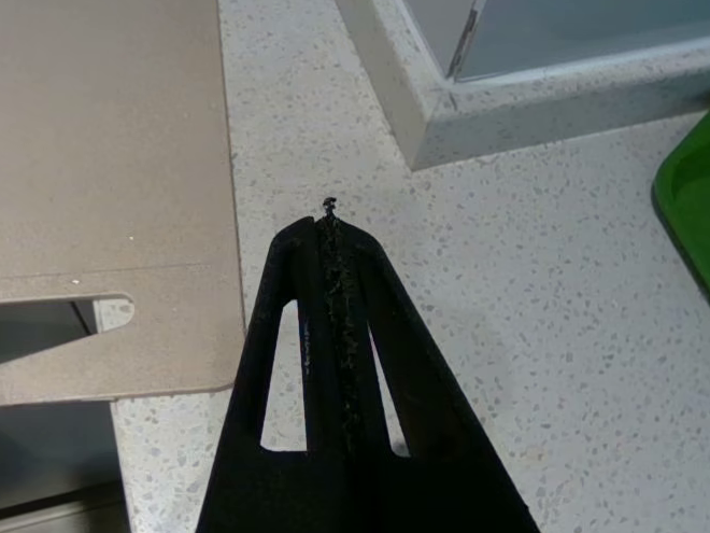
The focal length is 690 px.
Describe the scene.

Black gripper fingers point over a pale speckled surface. A beige board with a cutout is on the left, and part of a bright green object shows at the right edge. At the top, a raised speckled ledge meets grey panels.

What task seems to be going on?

Unclear; nothing is obviously being handled.

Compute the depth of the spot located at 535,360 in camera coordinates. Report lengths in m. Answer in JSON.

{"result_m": 0.332}

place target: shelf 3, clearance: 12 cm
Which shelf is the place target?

The place target is shelf 3.

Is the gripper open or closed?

The gripper looks closed, with its black fingers together.

